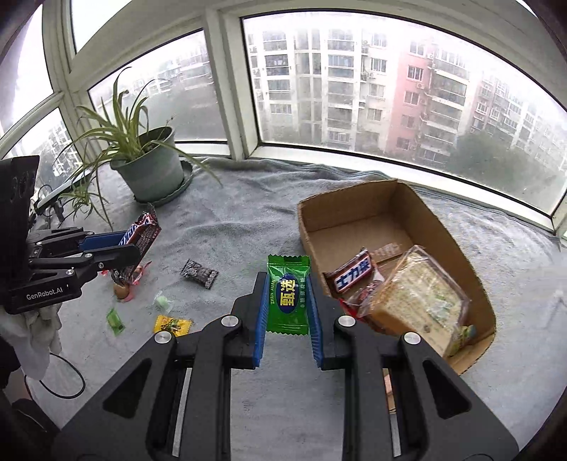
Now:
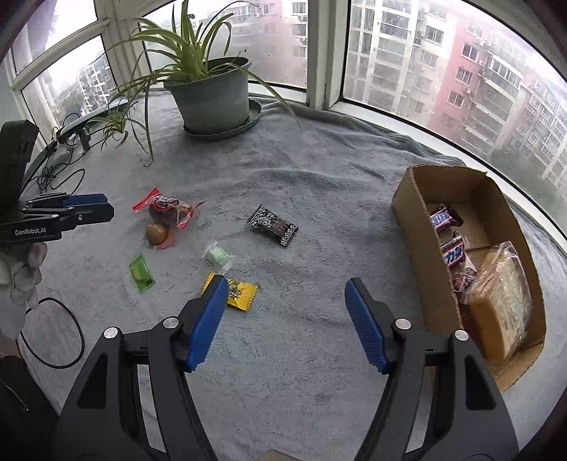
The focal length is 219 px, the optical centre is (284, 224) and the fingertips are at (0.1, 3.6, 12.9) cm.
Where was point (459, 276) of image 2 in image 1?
[364, 289]
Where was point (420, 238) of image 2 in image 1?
[311, 266]
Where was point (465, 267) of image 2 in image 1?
[372, 280]
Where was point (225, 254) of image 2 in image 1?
[167, 300]
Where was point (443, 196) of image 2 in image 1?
[353, 215]
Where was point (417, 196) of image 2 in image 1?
[302, 230]
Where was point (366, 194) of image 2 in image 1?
[276, 232]
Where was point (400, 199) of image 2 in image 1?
[300, 232]
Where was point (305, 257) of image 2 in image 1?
[224, 295]
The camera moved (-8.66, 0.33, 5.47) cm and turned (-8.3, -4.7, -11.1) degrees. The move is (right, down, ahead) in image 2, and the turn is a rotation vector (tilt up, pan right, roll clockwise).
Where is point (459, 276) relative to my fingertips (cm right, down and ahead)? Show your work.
Match in image 1: (364, 289)
Lens distortion: too large to triangulate
Estimated depth: about 16.9 cm
Right of the camera: about 18.1 cm
Down from the camera: about 5.3 cm
From the fingertips = (right, down, depth) - fingertips = (18.1, 5.3, 16.9) - (0.1, 3.6, 12.9) = (18.0, 1.7, 4.0) cm
Would the fingertips close on that exact spot? no
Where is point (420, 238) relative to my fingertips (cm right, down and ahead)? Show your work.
Match in image 1: (311, 266)
Lens distortion: too large to triangulate
Estimated depth: about 18.3 cm
Right of the camera: about 13.2 cm
Down from the camera: about 1.3 cm
From the fingertips = (right, down, depth) - fingertips = (13.2, 1.3, 18.3) - (0.1, 3.6, 12.9) = (13.1, -2.3, 5.4) cm
Would the fingertips close on that exact spot? no
